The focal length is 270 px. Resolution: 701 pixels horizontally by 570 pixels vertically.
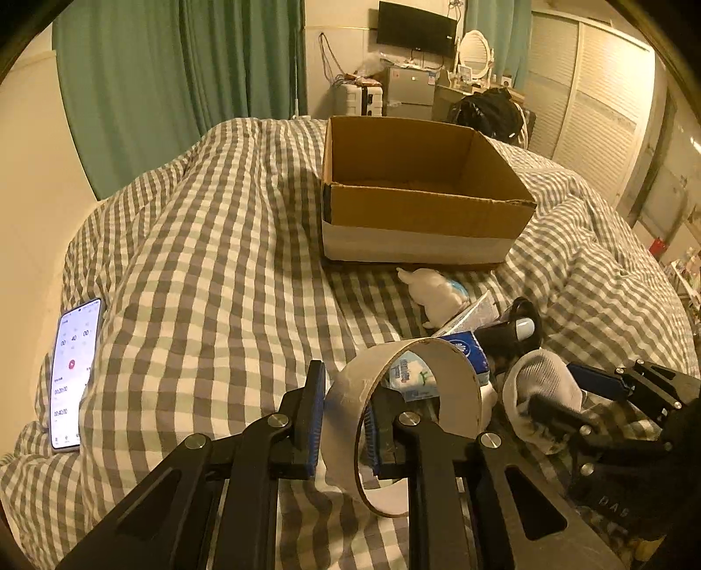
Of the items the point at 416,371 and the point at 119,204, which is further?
the point at 119,204

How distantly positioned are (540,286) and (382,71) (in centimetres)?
202.9

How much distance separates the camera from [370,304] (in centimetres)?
27.2

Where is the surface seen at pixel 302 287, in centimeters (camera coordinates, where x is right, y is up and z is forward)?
(-3.3, 1.1, 24.1)

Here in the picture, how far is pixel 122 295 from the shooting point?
13.8 cm

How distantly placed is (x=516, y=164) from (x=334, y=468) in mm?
742

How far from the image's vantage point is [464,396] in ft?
0.44

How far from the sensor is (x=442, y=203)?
8.24 inches

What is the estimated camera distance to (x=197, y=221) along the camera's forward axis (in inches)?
7.96

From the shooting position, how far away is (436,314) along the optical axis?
23.9 centimetres

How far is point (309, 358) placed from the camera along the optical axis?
0.19m

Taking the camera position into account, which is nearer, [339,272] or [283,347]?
[283,347]

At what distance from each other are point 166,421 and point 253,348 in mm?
74

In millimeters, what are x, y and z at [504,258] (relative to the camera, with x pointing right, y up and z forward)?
(197, 49, 277)

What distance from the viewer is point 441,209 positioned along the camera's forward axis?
0.21 m

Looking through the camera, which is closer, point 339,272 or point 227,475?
point 227,475

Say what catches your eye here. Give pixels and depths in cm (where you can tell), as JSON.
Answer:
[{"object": "phone", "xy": [72, 373]}, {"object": "open cardboard box", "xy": [421, 215], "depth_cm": 22.1}, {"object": "beige tape roll", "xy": [456, 390], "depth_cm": 13.9}, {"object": "black bag", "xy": [486, 112], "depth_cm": 103.5}]

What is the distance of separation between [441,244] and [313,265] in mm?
128
